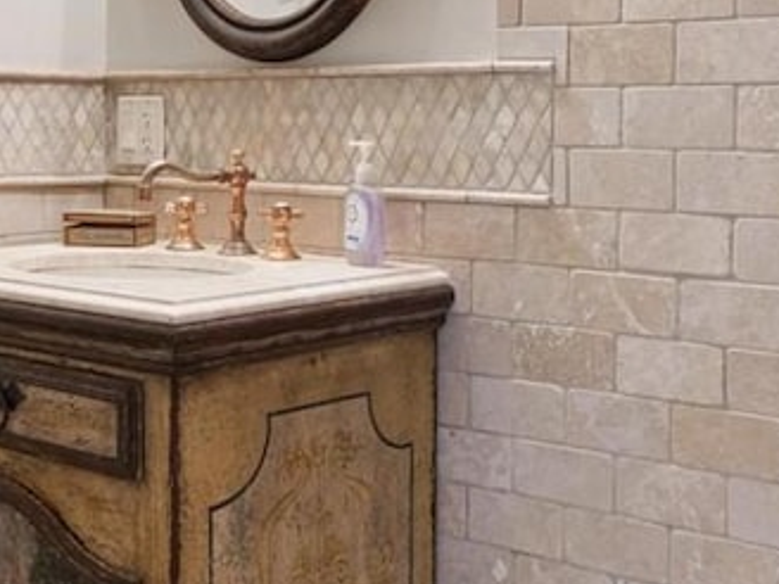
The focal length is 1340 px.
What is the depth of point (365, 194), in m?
2.027
